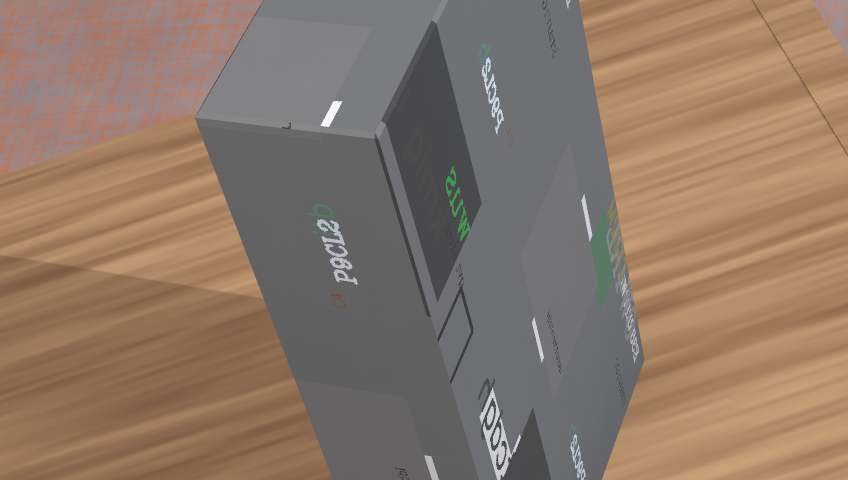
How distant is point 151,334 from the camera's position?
22.49 inches

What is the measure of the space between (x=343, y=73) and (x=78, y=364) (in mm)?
233

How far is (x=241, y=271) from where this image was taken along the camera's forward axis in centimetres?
58.1

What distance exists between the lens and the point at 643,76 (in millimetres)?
604

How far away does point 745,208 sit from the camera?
56.0 cm

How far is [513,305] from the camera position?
426 millimetres

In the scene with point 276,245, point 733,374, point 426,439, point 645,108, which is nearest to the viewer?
point 276,245

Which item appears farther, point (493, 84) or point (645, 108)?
point (645, 108)

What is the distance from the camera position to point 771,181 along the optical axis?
1.853 feet

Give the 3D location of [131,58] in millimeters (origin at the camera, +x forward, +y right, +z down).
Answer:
(1171, -169, -105)

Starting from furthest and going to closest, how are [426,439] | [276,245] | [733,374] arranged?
[733,374] → [426,439] → [276,245]

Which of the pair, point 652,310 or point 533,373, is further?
point 652,310

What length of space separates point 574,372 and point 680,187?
11.4cm

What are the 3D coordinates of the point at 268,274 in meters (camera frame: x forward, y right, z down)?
(0.391, -0.030, 0.007)

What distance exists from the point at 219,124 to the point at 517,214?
0.08m

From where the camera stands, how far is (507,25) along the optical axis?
40.1cm

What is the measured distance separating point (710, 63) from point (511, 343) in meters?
0.20

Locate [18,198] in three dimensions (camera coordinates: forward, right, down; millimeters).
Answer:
(621, -124, -13)

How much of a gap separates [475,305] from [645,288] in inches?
5.95

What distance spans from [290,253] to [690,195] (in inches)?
8.28

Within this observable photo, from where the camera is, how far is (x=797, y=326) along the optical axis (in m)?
0.53

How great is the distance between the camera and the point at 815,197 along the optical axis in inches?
21.95

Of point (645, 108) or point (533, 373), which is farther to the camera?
point (645, 108)
